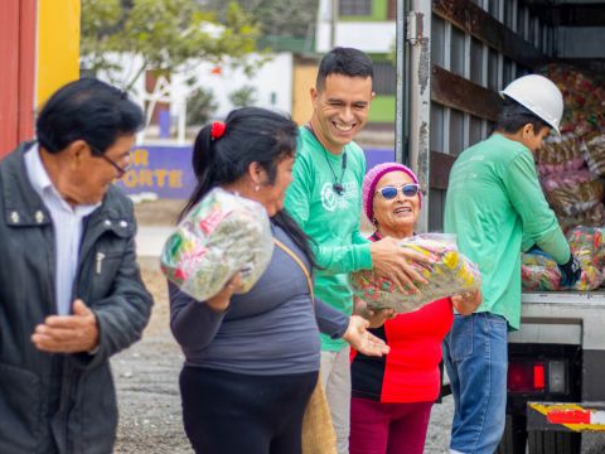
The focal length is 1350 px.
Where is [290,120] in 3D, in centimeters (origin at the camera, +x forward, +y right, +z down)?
(356, -3, -28)

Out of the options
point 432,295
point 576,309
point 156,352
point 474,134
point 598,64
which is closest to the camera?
point 432,295

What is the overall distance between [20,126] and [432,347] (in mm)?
1576

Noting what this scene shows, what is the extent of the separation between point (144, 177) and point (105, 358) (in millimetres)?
21213

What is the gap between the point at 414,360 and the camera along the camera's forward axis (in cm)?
453

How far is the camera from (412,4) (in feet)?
18.4

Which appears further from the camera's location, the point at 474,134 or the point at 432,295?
the point at 474,134

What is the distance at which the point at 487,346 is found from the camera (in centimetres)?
505

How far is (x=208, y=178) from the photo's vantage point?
353 centimetres

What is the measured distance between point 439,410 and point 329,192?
518 centimetres

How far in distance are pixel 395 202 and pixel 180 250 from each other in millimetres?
1593

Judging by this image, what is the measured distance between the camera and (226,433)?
11.1ft

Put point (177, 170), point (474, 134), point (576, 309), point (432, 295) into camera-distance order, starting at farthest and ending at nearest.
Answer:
point (177, 170) > point (474, 134) > point (576, 309) > point (432, 295)

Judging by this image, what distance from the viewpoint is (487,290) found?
5.10 metres

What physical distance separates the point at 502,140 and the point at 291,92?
3756cm

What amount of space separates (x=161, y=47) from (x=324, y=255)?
73.4 feet

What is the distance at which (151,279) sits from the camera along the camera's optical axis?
16.1 m

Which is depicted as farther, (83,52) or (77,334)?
(83,52)

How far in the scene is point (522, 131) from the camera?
5208mm

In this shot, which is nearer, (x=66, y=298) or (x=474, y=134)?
(x=66, y=298)

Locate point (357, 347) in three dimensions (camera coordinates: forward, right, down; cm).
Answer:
(387, 16, 35)

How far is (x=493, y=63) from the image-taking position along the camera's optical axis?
6944 millimetres

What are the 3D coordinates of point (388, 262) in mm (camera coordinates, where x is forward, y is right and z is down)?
(4130, 265, 110)
